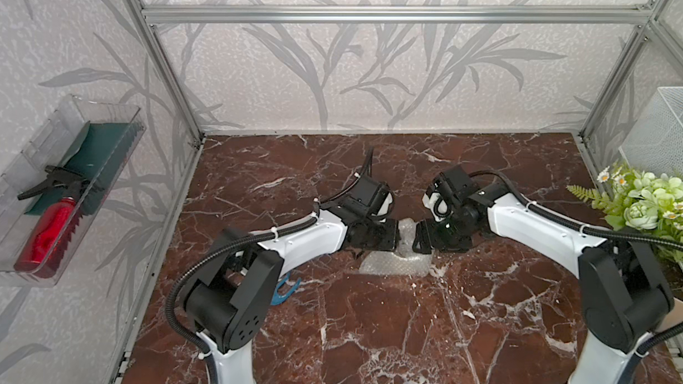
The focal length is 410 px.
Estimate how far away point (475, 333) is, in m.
0.860
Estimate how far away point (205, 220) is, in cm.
104.3
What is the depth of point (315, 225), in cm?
62.8
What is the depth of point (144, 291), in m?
0.966
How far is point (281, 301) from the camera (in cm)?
90.5
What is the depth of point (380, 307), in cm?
89.8
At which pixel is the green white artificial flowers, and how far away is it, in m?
(665, 206), 0.675 m
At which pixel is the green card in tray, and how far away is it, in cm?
(109, 149), 69.6 cm
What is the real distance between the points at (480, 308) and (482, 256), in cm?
12.8
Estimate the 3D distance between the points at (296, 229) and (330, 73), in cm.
62.7
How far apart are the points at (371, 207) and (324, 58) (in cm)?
49.4
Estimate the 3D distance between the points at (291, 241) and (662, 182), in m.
0.636
